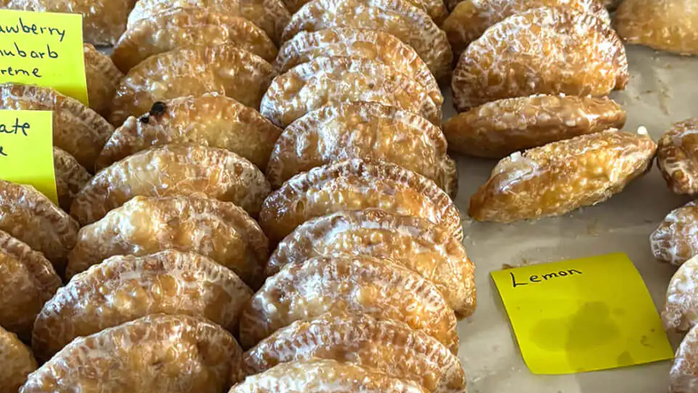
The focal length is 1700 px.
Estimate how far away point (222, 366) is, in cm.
76.9
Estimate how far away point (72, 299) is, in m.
0.772
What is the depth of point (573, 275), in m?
0.854
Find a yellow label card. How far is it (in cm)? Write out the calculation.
Position in the image: (581, 314)
Edges: (498, 293), (663, 332)
Size in the image = √((663 − 498)² + (332 − 293)²) = 170 px
True size ≈ 8.4 cm
Distance from the camera = focal length × true size ÷ size in the image = 1700 × 8.4 ÷ 170 = 84.0 cm
